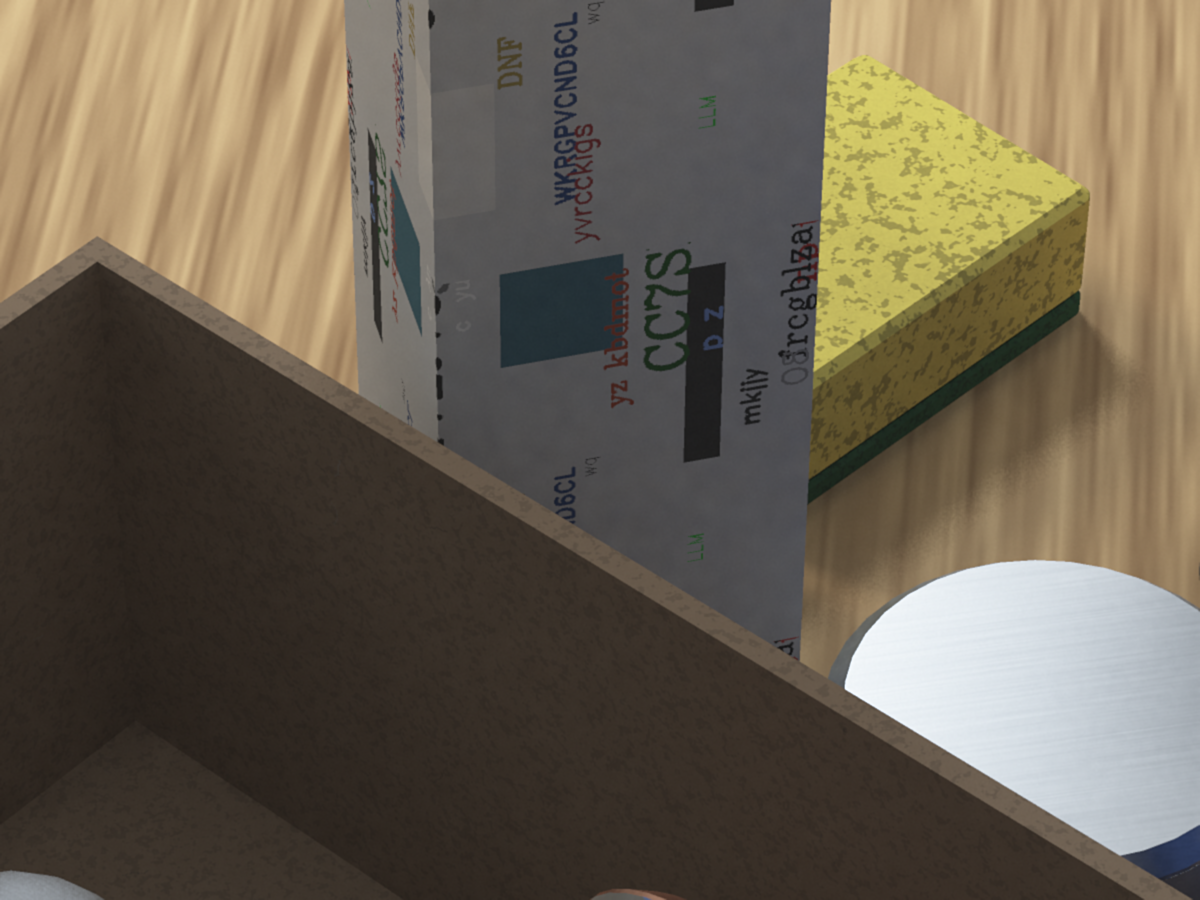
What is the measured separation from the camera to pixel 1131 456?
1.017 m

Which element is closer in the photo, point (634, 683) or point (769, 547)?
point (634, 683)

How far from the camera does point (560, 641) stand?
33.10 inches

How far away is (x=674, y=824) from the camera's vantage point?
847mm

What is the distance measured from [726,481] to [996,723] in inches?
2.80

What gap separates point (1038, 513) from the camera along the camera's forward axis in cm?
100.4

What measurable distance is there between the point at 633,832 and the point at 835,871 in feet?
0.160

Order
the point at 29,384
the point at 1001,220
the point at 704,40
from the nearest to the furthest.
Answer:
the point at 704,40 < the point at 29,384 < the point at 1001,220

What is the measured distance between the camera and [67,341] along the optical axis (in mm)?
881

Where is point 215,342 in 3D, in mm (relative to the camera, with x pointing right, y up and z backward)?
(-67, 19, -864)

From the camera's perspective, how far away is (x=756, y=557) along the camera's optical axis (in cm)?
90.5

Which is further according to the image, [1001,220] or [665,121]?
[1001,220]

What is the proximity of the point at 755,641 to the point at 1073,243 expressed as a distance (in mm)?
245

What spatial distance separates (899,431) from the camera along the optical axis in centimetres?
101.7

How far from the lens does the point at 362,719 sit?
0.899m

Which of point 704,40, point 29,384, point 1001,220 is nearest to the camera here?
point 704,40

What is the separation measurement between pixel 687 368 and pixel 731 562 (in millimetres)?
51

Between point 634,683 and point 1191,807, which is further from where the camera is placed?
point 1191,807

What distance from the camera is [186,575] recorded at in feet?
2.998

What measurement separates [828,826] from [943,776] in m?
0.035

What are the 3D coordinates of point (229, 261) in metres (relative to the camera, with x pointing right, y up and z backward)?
(-0.079, 0.040, -1.060)

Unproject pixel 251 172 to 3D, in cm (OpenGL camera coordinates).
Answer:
(-7.6, 6.0, -108.1)

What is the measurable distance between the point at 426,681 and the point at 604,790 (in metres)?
0.042
